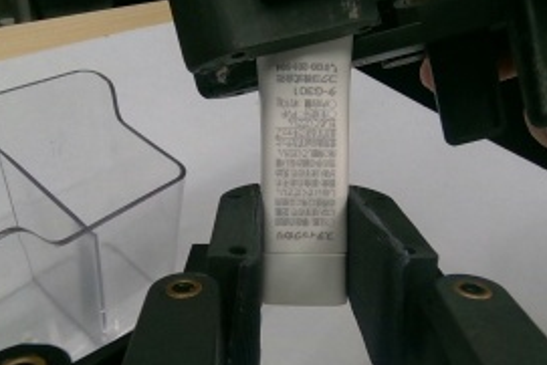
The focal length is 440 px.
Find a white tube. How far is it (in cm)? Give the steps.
Location: (303, 180)
Opposite edges: (263, 170), (348, 170)
Size in the image = 348 - 263 = 85 px
Actual size ≈ 1.7 cm
Depth = focal length · actual size / size in the image = 440 · 1.7 / 85 = 8.8 cm
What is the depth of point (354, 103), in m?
0.420
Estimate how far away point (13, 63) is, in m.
0.345
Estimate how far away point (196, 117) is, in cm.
34.7
